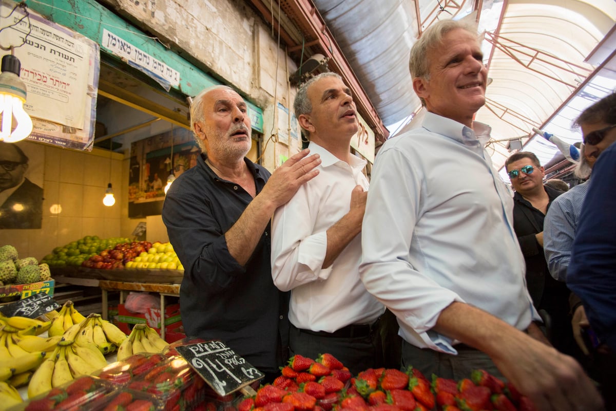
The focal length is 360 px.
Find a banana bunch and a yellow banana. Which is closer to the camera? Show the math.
Banana bunch: at (65, 363), depth ~ 98.3 cm
Yellow banana: at (36, 342), depth ~ 118.0 cm
Compare the depths: 98.3 < 118.0
Answer: banana bunch
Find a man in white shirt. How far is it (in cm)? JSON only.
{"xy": [326, 235], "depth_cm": 88.4}
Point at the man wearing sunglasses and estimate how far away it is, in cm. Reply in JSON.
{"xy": [532, 247], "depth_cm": 152.9}
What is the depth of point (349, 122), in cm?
106.9
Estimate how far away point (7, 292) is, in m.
1.600
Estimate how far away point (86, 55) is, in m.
1.320
